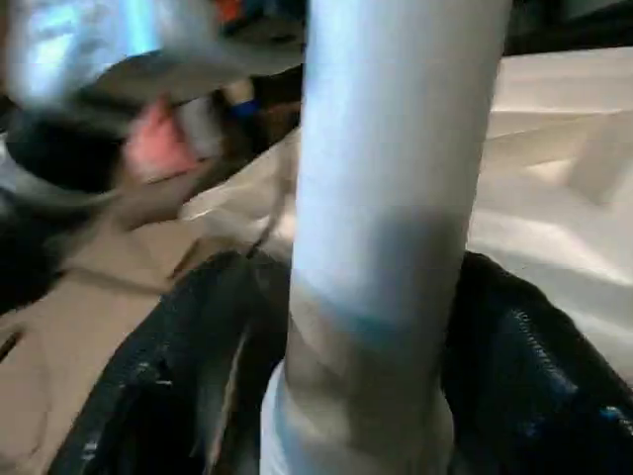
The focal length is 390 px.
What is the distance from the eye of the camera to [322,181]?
0.066 m

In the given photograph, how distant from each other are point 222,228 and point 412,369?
1.252ft

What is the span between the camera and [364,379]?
0.239 feet

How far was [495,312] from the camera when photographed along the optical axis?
2.95 inches

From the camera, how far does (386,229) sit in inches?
2.51

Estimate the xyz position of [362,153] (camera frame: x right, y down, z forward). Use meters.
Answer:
(0.007, -0.013, 0.061)

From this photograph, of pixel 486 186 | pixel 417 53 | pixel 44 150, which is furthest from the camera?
pixel 486 186

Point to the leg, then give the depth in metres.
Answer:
[386, 197], 0.062 metres

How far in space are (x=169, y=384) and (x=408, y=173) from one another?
0.051 metres

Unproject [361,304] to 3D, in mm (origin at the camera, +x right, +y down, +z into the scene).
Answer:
(8, 11, 68)

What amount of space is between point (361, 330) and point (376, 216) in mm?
21

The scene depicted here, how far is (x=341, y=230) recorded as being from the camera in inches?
2.59

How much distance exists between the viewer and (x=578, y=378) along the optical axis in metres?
0.060

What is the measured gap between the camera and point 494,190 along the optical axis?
0.325 m

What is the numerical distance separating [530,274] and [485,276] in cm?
19.6

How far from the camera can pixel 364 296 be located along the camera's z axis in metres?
0.068

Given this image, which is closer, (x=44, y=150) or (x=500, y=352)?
(x=500, y=352)

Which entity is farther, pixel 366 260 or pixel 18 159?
pixel 18 159
